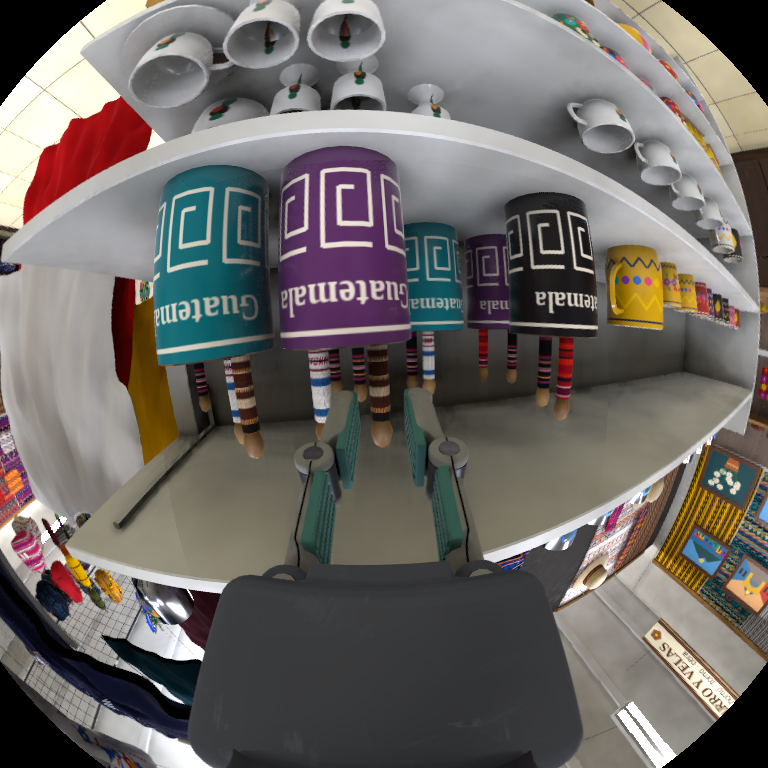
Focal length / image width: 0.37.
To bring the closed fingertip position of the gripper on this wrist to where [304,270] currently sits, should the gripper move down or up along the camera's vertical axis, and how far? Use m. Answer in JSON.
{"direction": "up", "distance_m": 0.074}

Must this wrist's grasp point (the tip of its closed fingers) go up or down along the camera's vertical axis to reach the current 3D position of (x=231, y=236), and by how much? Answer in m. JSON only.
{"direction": "up", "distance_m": 0.095}

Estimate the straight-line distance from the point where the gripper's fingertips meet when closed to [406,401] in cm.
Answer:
1.7

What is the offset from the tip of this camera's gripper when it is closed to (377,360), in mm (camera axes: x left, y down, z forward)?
(3, -34, 26)

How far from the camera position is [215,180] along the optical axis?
102 mm

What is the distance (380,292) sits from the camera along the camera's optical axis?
0.13 meters

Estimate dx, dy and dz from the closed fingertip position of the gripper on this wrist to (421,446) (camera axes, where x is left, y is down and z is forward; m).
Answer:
(-0.015, 0.003, -0.031)

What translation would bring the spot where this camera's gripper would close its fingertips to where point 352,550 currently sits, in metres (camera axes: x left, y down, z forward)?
(0.021, 0.094, 0.037)

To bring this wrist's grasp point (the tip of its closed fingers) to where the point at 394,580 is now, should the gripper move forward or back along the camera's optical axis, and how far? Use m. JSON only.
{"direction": "back", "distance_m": 0.085}

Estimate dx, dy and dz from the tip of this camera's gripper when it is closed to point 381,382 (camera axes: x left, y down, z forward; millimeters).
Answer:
(0, -21, 29)

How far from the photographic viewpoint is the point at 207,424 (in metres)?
0.42

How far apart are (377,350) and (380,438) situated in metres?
0.05

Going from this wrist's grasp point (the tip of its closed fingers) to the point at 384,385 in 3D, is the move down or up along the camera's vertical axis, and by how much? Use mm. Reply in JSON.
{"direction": "up", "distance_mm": 20}

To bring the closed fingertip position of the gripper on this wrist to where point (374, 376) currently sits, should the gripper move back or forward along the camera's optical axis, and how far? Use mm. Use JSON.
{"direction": "forward", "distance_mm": 29}

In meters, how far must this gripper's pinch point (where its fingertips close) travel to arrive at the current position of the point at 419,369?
0.33

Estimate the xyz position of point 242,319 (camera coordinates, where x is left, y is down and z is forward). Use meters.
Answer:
(0.071, -0.032, 0.129)

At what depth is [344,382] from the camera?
1.455ft

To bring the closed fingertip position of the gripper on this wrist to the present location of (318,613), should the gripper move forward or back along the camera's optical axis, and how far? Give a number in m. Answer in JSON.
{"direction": "back", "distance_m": 0.095}
